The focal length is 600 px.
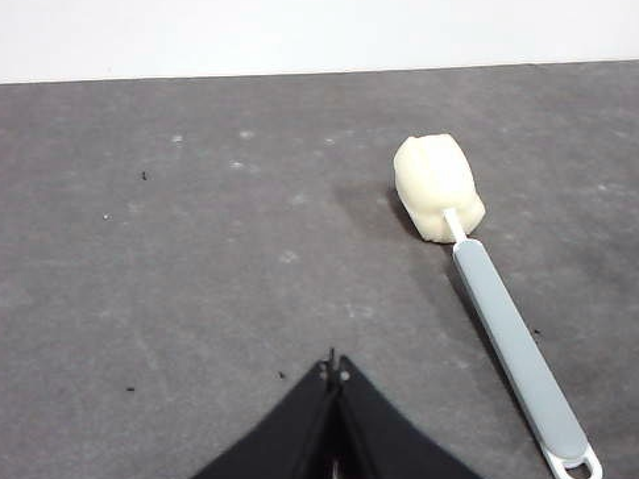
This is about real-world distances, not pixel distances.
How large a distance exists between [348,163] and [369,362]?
0.259 meters

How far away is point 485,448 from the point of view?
261mm

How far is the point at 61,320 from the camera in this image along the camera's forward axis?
0.332 metres

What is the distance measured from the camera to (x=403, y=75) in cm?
77.5

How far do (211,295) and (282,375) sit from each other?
0.265ft

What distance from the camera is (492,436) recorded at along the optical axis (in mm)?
267

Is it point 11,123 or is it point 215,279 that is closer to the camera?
point 215,279

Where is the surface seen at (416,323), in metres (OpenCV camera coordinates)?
(0.055, 0.048, 0.338)

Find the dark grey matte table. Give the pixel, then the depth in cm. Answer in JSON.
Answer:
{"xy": [102, 267], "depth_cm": 37.8}

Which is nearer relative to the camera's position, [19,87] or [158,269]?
[158,269]

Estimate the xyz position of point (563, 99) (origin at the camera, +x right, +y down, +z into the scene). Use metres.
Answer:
(0.287, -0.166, 0.706)

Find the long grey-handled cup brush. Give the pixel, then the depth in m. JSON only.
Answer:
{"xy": [515, 354], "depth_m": 0.292}

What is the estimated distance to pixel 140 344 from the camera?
1.037 ft

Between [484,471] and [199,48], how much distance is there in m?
0.605

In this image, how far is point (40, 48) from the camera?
0.677 m

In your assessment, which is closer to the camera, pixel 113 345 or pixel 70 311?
pixel 113 345

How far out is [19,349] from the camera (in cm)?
31.1

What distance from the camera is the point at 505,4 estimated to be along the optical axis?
0.776 m

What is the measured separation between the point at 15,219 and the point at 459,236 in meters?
0.307
